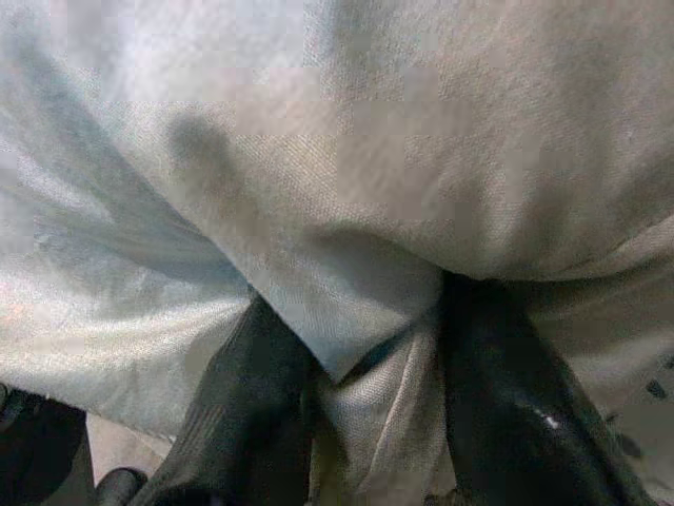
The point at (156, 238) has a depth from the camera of 0.084 metres.
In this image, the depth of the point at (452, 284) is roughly 0.074 metres.
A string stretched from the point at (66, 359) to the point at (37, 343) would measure 0.010 metres.
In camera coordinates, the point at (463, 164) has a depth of 0.055 metres.
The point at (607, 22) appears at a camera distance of 0.050 metres.
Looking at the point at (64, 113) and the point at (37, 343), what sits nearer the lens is the point at (64, 113).
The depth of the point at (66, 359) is 0.097 metres.
